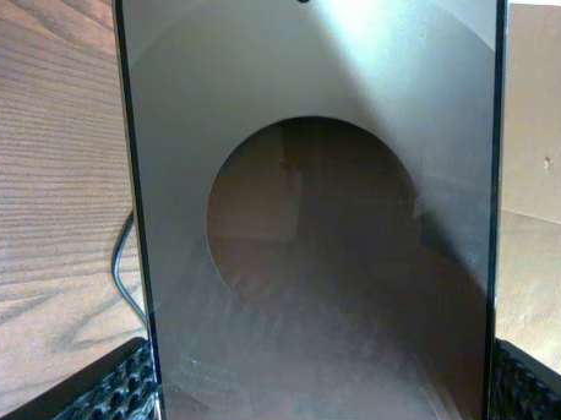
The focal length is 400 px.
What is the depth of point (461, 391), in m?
0.088
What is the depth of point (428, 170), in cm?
8.0
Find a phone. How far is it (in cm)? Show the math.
Position in the image: (314, 104)
Edge pixels: (136, 220), (496, 220)
Span in pixels = 496 - 136 = 360 px
Actual span ≈ 7.6 cm
Depth = focal length · actual span / span in pixels = 400 · 7.6 / 360 = 8.4 cm
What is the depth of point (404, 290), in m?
0.084
